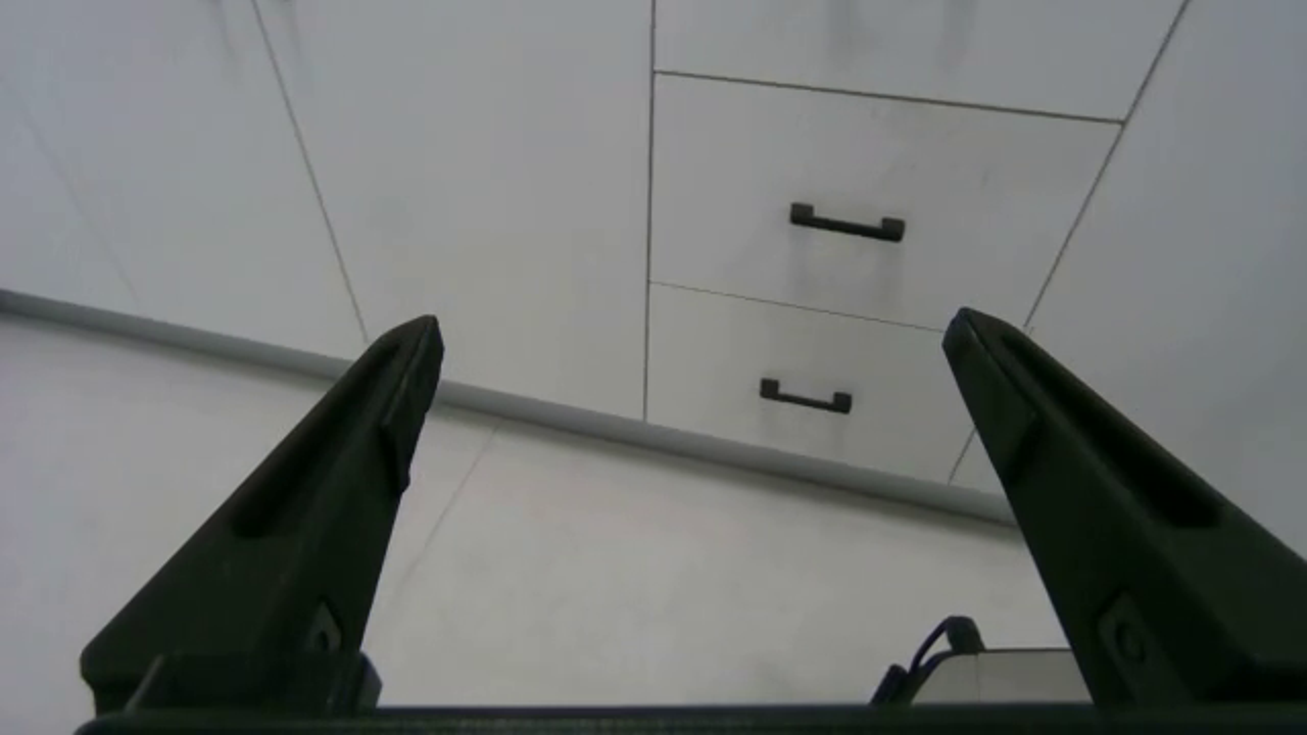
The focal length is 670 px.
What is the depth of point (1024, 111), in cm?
52.6
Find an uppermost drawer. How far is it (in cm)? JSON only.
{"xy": [897, 41], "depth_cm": 51.8}
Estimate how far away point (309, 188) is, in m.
0.769
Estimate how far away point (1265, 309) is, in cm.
57.0
